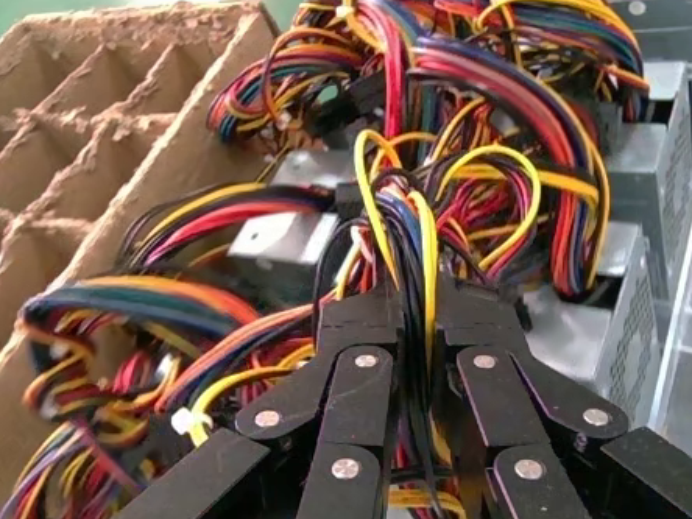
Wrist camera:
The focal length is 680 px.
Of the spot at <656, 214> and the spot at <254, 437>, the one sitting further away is the spot at <656, 214>.
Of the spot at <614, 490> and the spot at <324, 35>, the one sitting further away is the spot at <324, 35>.
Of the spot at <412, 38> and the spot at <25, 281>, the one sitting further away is the spot at <25, 281>.
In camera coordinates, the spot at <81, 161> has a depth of 0.436 meters.
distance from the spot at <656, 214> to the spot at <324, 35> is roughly 0.189 meters
